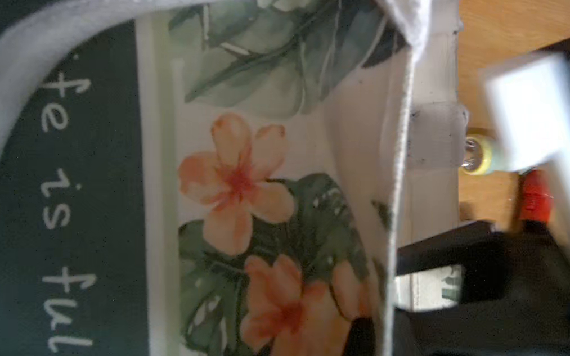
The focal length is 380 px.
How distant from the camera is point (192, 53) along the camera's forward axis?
12.1 centimetres

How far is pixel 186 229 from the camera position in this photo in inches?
5.12

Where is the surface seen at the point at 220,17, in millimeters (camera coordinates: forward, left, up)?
(113, 18, 45)

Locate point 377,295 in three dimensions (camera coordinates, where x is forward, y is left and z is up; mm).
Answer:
(80, -20, -23)

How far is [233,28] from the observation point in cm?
11.2

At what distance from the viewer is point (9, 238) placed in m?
0.143

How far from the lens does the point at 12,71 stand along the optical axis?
0.134 metres

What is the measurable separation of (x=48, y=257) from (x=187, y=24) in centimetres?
7.9

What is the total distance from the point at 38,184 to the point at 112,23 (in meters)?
0.051

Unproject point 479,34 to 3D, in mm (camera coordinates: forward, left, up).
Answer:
(488, -284, 196)

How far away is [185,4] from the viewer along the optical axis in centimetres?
11.2

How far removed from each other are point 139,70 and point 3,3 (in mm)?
68

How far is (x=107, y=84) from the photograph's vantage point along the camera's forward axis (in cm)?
12.5

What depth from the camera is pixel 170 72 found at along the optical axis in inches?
4.93

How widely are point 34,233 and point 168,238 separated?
4.1 cm

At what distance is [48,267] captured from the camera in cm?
13.9
